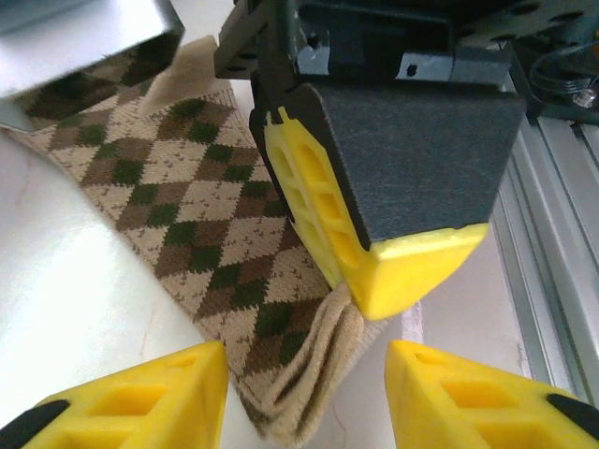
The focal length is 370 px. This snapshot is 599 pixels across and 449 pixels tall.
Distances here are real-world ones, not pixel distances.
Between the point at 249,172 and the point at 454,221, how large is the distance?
108 millimetres

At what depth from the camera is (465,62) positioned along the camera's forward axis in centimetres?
9.0

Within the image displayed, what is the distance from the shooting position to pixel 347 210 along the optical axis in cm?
8.4

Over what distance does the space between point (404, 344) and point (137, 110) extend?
0.170m

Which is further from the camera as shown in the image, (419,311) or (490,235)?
(490,235)

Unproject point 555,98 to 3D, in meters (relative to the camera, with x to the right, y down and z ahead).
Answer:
(0.174, -0.086, 0.249)

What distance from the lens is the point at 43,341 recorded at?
12.9cm

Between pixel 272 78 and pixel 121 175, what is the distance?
10.8 cm

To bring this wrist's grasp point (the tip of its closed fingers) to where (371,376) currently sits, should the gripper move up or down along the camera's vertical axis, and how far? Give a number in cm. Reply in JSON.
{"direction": "down", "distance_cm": 2.2}

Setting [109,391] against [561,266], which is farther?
[561,266]

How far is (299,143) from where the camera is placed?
9.1cm

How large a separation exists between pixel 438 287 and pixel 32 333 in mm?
161

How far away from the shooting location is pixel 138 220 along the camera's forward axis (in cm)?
15.5

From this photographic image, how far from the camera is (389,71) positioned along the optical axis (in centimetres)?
8.4

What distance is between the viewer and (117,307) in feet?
0.458

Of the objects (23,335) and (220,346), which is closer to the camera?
(220,346)

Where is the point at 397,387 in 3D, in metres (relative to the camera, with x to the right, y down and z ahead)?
(0.022, 0.037, 0.083)

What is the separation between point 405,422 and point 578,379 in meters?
0.111

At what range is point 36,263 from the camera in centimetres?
14.6

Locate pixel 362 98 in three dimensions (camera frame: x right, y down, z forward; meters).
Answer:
(0.013, -0.026, 0.076)

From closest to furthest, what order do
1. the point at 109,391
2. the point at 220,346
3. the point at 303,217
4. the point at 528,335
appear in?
the point at 109,391 → the point at 220,346 → the point at 303,217 → the point at 528,335

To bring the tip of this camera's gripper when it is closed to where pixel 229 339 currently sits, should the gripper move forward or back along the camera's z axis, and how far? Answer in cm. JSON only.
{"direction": "forward", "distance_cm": 3.5}

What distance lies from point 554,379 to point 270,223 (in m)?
0.129

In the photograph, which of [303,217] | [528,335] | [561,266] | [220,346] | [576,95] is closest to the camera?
[220,346]

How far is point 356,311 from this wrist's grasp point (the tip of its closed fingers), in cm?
2.1

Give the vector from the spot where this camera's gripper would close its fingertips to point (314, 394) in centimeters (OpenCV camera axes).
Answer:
(0.2, 1.3, 1.0)

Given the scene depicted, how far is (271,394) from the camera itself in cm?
11.2
